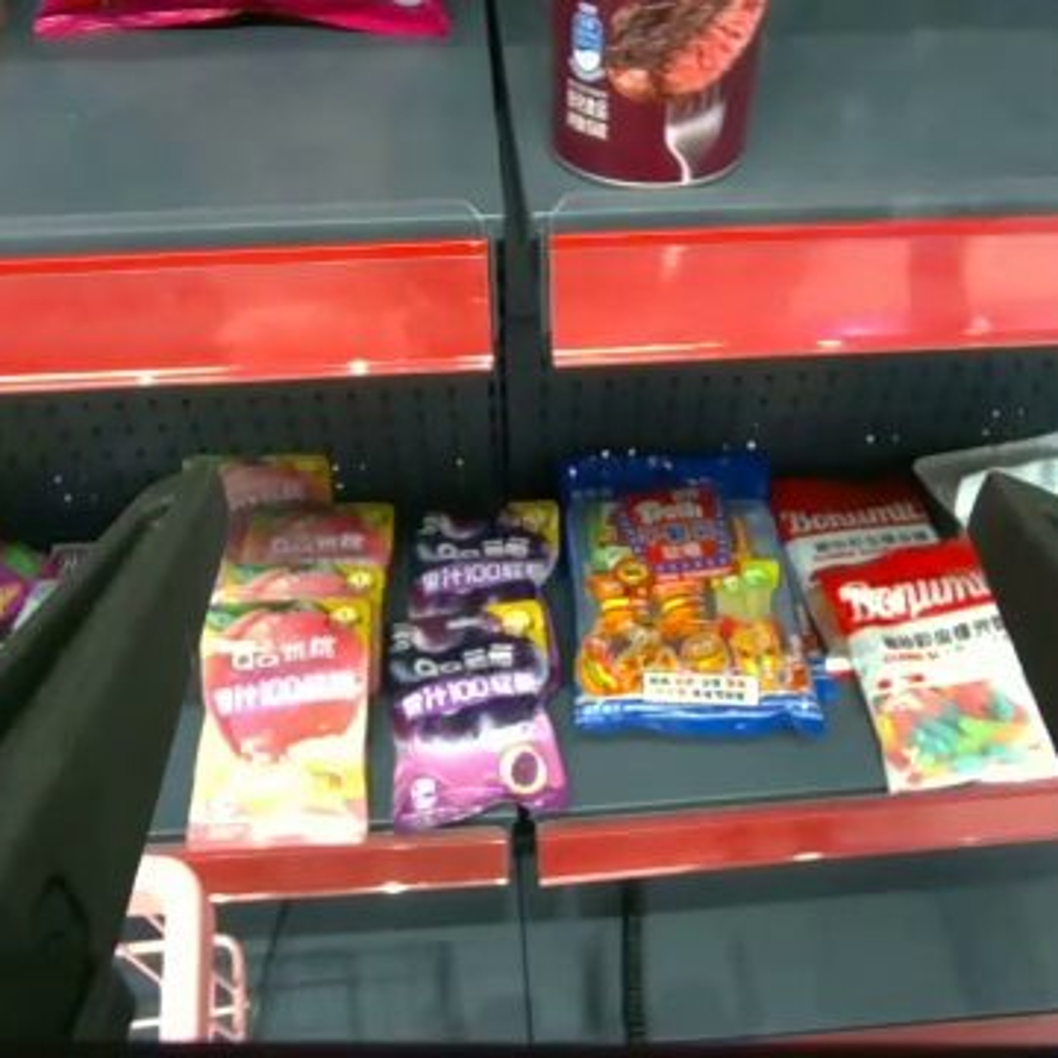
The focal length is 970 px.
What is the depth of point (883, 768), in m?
0.643
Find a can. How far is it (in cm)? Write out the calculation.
Position in the image: (656, 57)
Endpoints: (553, 94), (750, 94)
Size in the image = 750 - 553 = 197 px
Actual size ≈ 6.5 cm
Depth = focal length · actual size / size in the image = 970 · 6.5 / 197 = 32.0 cm
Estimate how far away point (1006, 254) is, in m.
0.327
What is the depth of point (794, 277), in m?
0.328
